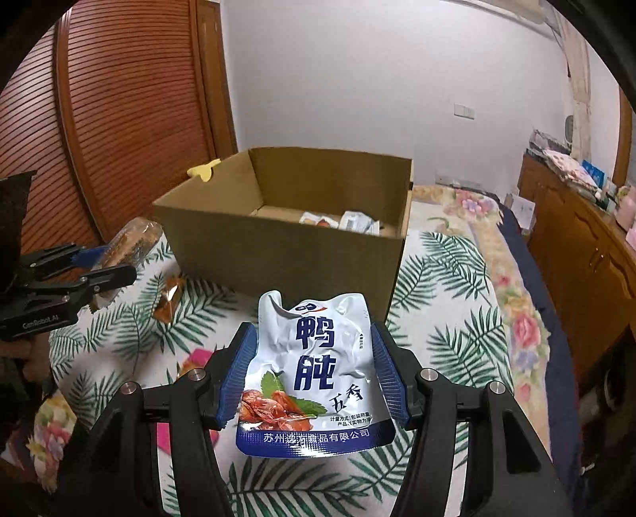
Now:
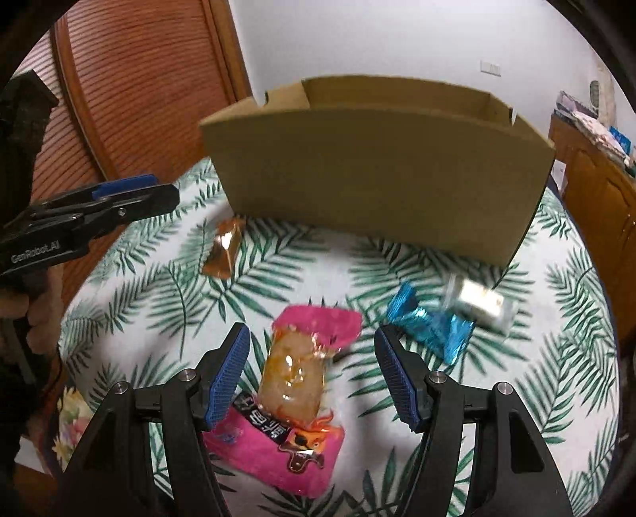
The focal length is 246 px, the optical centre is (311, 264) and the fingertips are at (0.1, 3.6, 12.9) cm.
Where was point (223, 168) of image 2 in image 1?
[172, 238]
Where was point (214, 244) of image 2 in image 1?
[161, 296]
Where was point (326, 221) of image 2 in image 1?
[244, 284]
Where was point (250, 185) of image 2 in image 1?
[189, 253]
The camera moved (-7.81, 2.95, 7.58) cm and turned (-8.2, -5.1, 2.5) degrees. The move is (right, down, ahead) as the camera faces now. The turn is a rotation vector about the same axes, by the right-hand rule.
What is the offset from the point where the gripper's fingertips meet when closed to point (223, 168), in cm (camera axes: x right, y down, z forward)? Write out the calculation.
In image 1: (172, 238)
Lens distortion: too large to triangulate
Estimated depth ≈ 23.3 cm
Right of the camera ≈ -9.3 cm
Down from the camera ≈ -10.1 cm
From the fingertips = (right, down, depth) - fingertips = (-9.3, -10.1, 23.3) - (0.1, 3.6, 12.9) = (-9.4, -13.7, 10.4) cm
Between the fingers? no
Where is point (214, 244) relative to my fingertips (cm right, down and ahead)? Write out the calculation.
In image 1: (161, 296)
Lens distortion: too large to triangulate
Estimated depth ≈ 22.9 cm
Right of the camera ≈ -9.6 cm
Down from the camera ≈ -2.0 cm
From the fingertips = (right, down, depth) - fingertips = (-9.6, -2.0, 22.9) - (0.1, 3.6, 12.9) = (-9.7, -5.6, 10.0) cm
Between the fingers? no
